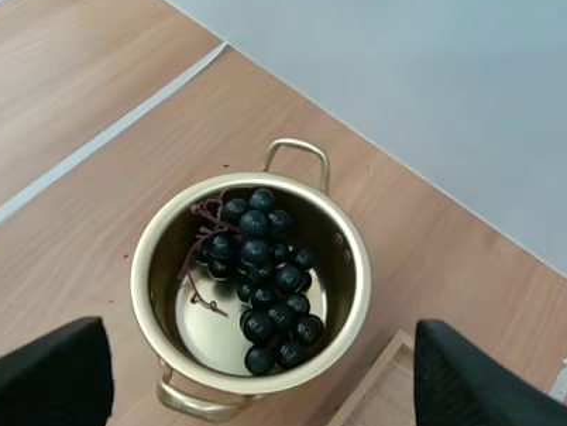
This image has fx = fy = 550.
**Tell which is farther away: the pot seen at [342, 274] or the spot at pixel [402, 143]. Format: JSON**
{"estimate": "spot at pixel [402, 143]"}

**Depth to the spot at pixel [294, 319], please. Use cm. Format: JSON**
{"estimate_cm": 39.2}

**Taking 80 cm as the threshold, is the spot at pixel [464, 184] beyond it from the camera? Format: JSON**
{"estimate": false}

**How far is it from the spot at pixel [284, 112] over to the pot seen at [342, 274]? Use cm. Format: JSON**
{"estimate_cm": 20.4}

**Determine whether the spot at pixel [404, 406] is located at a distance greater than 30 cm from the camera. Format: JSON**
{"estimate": true}

